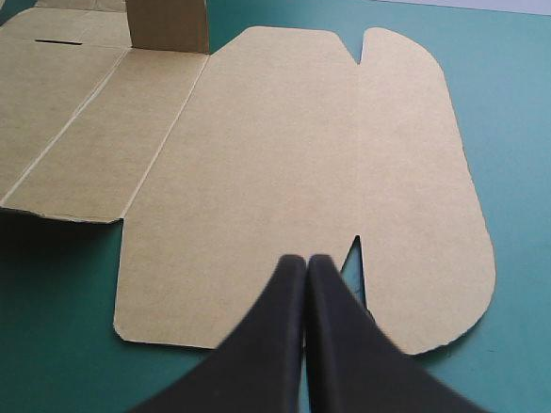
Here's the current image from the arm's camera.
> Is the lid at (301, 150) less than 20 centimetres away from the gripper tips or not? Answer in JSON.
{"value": false}
